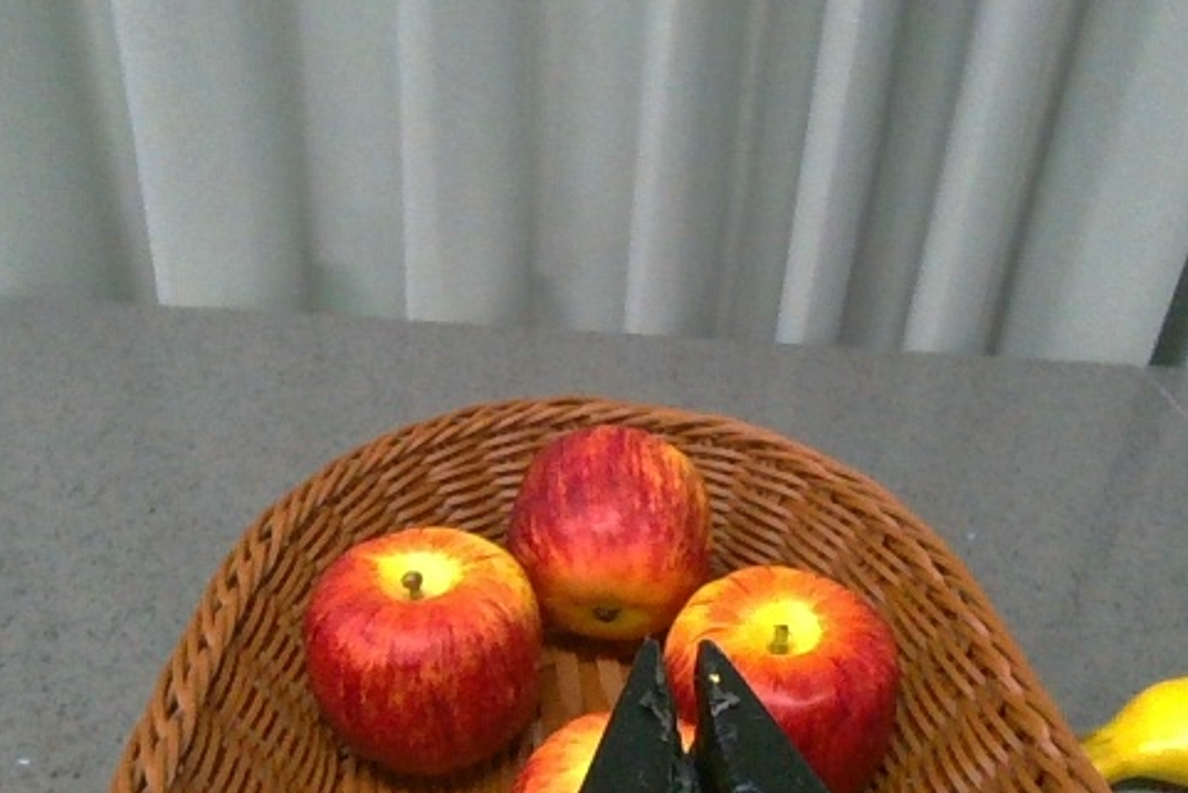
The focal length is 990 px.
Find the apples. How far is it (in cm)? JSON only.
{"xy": [426, 643], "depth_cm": 26.9}
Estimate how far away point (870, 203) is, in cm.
61.1
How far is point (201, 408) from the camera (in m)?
0.525
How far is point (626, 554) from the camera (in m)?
0.314
